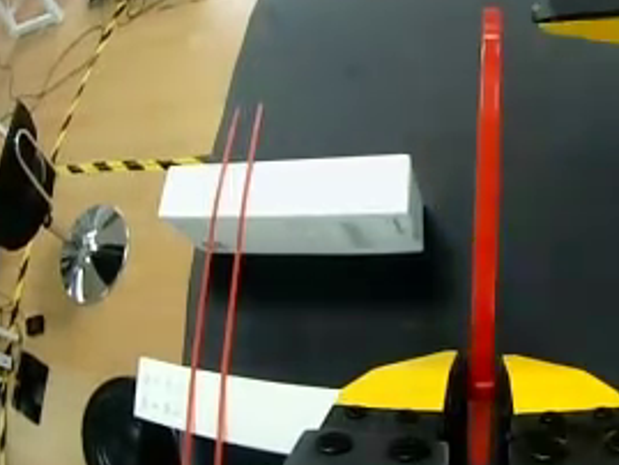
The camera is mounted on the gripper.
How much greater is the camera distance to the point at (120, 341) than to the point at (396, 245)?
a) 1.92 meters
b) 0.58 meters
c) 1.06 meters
c
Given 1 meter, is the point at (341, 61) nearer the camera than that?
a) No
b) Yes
b
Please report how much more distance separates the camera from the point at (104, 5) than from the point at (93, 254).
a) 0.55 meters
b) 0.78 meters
b
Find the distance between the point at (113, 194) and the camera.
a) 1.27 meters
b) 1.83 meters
b
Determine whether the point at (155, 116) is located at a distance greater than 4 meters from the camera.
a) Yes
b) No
b
